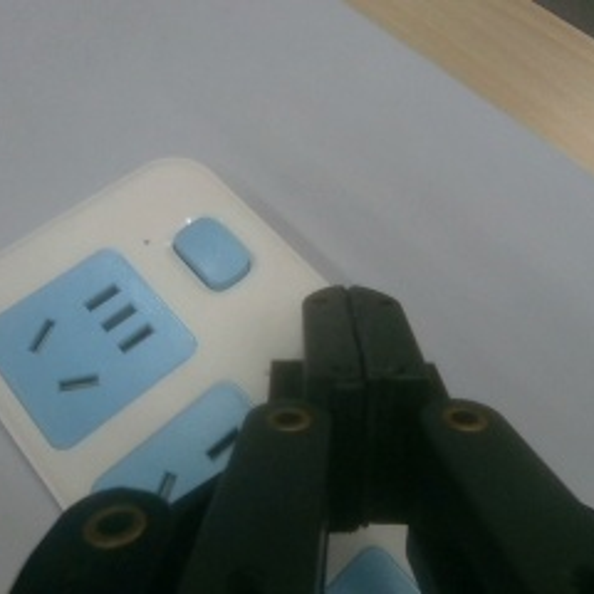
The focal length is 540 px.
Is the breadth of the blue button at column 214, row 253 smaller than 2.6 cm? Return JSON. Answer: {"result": true}
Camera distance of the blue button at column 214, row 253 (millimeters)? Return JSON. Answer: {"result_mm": 124}
